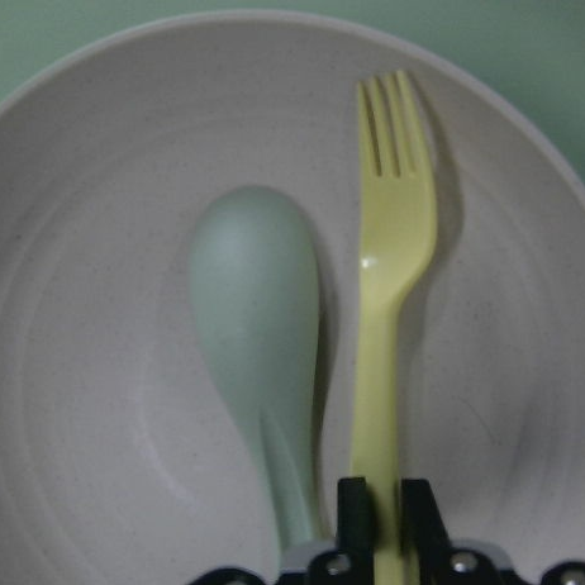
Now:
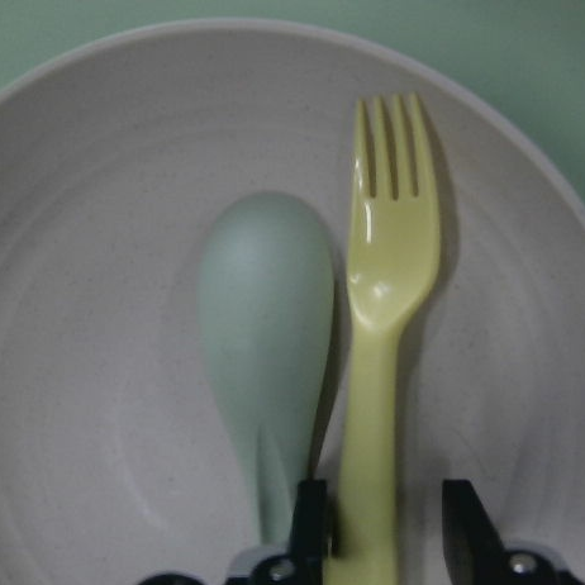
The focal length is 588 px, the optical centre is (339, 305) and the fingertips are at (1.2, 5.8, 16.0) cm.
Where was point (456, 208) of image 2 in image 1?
[458, 186]
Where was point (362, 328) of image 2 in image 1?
[366, 302]
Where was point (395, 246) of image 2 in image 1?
[398, 221]
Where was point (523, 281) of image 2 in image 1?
[523, 254]
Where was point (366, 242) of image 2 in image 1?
[374, 217]
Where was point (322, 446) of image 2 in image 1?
[322, 421]
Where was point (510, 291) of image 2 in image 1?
[511, 264]
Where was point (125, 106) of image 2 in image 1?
[137, 99]
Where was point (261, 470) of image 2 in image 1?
[267, 448]
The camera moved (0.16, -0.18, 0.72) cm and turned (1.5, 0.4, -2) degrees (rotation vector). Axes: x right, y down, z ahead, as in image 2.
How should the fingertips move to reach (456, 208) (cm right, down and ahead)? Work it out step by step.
Match in image 1: (458, 186)
Lens distortion: small
Corrected for the turn = (458, 186) rotated by (-1.5, -0.4, 2) degrees = (457, 206)
Parallax in y = 206 - 208 = -2 px, too small to triangulate
Depth ≈ 14.7 cm
Right of the camera = (x - centre x) × depth / focal length = (456 - 339) × 14.7 / 588 = 2.9 cm
Down from the camera = (y - centre y) × depth / focal length = (208 - 305) × 14.7 / 588 = -2.4 cm
From the fingertips = (right, down, depth) - fingertips = (2.9, -2.4, 14.7) - (1.2, 5.8, 16.0) = (1.7, -8.2, -1.3) cm
If I closed now, would that point be between the fingertips? no
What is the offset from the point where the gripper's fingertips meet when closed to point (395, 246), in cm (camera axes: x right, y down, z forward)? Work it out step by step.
Match in image 1: (398, 221)
Lens distortion: small
Corrected for the turn = (398, 221) rotated by (-1.5, -0.4, 2) degrees = (396, 239)
Parallax in y = 239 - 246 = -7 px, too small to triangulate
Depth ≈ 14.8 cm
Right of the camera = (x - centre x) × depth / focal length = (395 - 339) × 14.8 / 588 = 1.4 cm
Down from the camera = (y - centre y) × depth / focal length = (246 - 305) × 14.8 / 588 = -1.5 cm
From the fingertips = (right, down, depth) - fingertips = (1.4, -1.5, 14.8) - (1.2, 5.8, 16.0) = (0.2, -7.3, -1.2) cm
If I closed now, would that point be between the fingertips? no
